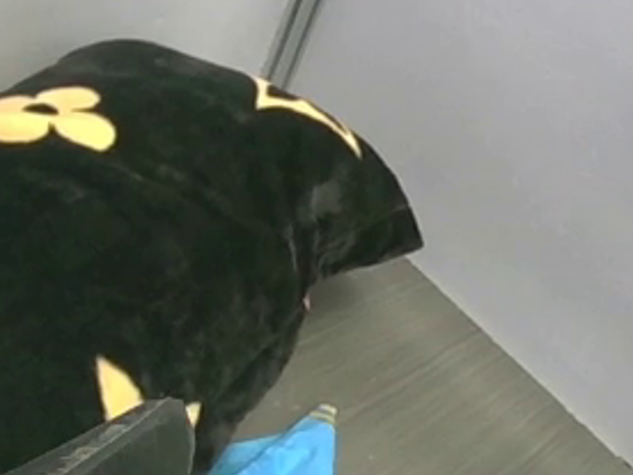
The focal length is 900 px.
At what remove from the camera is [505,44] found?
97.8cm

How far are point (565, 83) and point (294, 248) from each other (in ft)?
1.287

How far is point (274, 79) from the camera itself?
3.945ft

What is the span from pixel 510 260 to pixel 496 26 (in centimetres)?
26.3

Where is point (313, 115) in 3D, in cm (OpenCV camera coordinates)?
(0.0, -10.5, 80.6)

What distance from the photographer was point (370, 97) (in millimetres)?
1120

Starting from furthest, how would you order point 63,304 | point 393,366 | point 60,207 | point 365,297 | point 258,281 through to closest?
point 365,297 → point 393,366 → point 258,281 → point 60,207 → point 63,304

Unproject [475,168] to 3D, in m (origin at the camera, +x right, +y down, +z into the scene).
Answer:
(0.186, -0.080, 1.039)

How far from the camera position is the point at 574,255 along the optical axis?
3.205 ft

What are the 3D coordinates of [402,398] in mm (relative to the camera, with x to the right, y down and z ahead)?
(85, 158, 879)

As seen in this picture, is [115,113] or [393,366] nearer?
[115,113]

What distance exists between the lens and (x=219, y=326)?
0.631 m

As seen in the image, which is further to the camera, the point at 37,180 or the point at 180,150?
the point at 180,150

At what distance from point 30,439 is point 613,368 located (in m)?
0.684

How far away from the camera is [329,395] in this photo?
0.845m

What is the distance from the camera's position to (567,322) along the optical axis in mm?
1002

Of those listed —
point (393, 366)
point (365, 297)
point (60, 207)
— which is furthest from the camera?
point (365, 297)

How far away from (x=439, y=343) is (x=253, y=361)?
1.116 feet

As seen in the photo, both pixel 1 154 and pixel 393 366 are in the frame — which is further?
pixel 393 366

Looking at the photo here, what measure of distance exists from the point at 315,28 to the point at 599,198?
1.394 ft

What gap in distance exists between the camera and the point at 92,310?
547 mm

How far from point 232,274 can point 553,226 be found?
0.466 meters

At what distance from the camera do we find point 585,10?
90.5 cm
